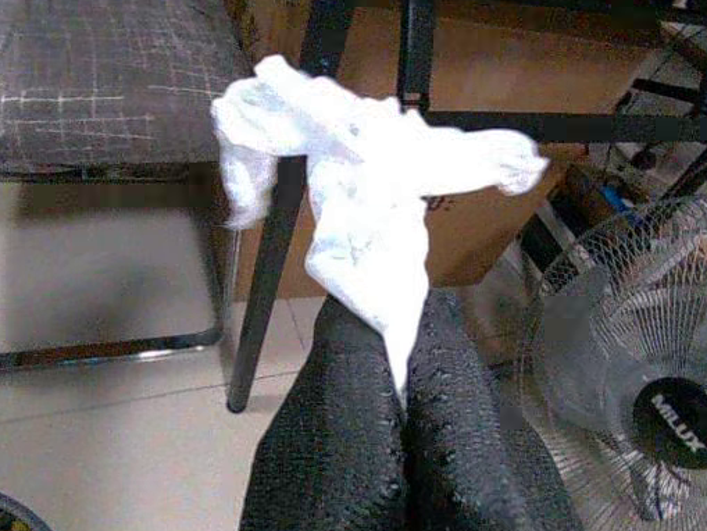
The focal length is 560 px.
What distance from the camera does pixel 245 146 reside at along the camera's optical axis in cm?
9.4

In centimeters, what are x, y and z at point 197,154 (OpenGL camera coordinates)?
(-15.4, 11.0, -55.4)

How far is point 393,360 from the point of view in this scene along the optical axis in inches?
2.80

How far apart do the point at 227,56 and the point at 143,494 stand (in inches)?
21.56

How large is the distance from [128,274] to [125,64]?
1.435 feet

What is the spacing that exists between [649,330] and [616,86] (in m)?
0.342

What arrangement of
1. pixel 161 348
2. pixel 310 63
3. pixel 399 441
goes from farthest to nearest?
1. pixel 161 348
2. pixel 310 63
3. pixel 399 441

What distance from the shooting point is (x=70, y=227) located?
912mm

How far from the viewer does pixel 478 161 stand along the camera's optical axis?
101 millimetres

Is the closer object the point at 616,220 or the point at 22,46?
the point at 22,46

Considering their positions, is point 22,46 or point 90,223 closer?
point 22,46

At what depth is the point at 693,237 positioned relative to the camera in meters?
0.590

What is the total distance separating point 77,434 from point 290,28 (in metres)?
0.580

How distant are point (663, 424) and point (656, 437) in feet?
0.052

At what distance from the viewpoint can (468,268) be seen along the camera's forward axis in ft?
3.388

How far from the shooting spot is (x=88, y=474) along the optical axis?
0.710m

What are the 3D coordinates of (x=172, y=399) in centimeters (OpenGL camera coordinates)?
(-25.8, -19.2, -79.7)

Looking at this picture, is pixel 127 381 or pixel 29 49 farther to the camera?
pixel 127 381

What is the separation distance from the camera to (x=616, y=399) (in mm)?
651

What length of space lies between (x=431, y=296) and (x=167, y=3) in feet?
2.138

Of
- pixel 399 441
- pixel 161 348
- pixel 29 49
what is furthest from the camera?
pixel 161 348

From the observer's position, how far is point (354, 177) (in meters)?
0.091

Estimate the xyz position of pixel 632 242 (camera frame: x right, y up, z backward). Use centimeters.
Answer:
(32.5, 2.7, -65.4)
